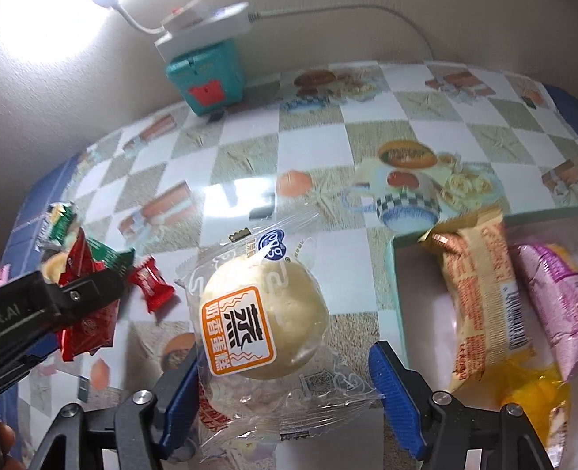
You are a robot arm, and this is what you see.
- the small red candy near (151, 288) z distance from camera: 8 inches
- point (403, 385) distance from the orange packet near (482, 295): 3 inches
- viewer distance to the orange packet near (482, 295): 4 inches
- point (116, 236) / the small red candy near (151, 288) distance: 4 inches
